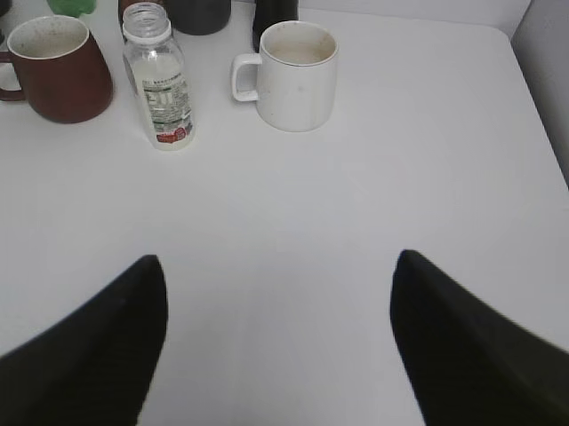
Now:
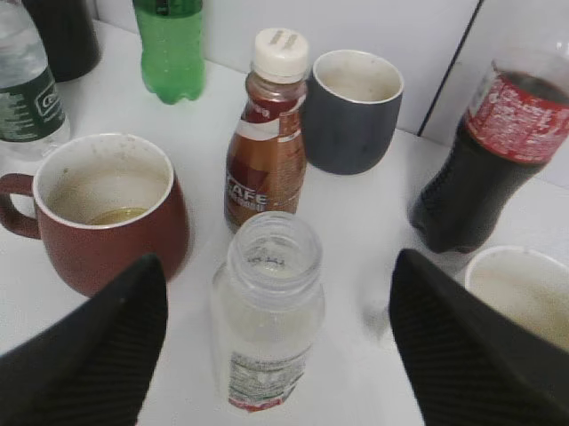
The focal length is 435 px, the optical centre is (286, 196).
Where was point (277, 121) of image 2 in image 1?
out of view
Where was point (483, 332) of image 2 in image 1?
on the gripper
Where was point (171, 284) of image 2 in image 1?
[109, 108]
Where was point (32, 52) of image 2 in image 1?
out of view
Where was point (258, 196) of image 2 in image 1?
hidden
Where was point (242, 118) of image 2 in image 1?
out of view
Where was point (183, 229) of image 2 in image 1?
[105, 67]
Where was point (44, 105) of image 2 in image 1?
out of view
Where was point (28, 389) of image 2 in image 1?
on the gripper
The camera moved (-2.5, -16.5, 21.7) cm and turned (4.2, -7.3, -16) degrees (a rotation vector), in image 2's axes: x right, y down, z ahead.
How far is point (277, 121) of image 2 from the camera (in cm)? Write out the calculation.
In image 1: out of view, so can't triangulate
Depth by eye ~ 25.7 cm
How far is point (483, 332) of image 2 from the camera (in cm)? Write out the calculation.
In image 1: it moves with the camera, so can't triangulate
Depth by eye ~ 8.0 cm
